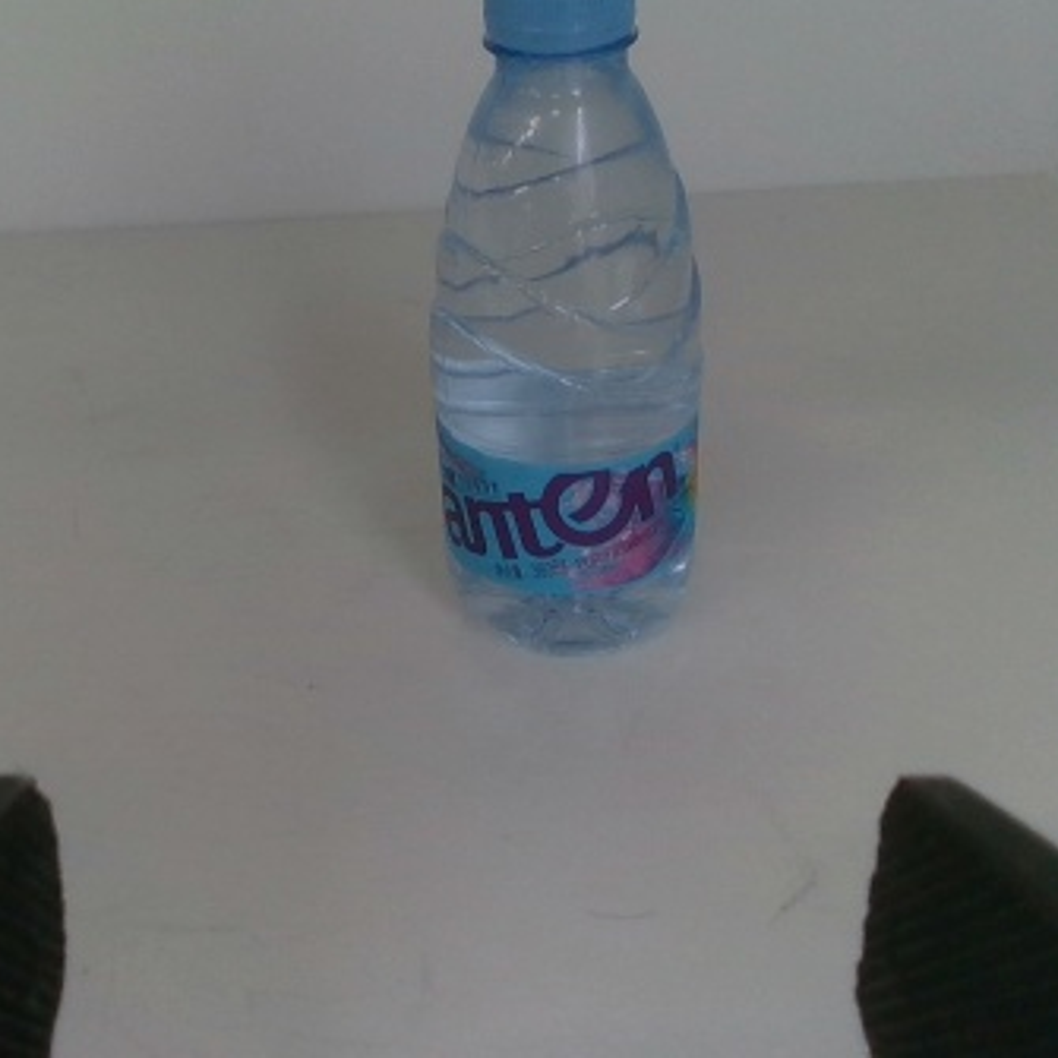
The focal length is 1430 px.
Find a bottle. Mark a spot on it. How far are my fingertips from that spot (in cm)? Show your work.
Where the fingertips would meet: at (469, 869), depth ~ 11.9 cm
Bottle: at (563, 263), depth ~ 30.6 cm
Forward = object depth - fingertip depth = 30.6 - 11.9 = 18.7 cm
Right of the fingertips ~ 3.1 cm
Down from the fingertips ~ -8.0 cm
Distance = sqrt(forward**2 + right**2 + down**2) = sqrt(18.7**2 + 3.1**2 + (-8.0)**2) = 20.6 cm
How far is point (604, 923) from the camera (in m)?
0.298
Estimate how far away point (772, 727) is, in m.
0.342
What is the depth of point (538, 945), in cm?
29.5
